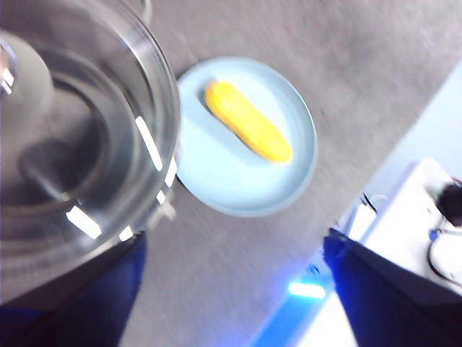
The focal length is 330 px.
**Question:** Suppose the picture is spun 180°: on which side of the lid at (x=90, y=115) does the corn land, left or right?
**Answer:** left

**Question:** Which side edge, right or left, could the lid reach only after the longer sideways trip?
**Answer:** right

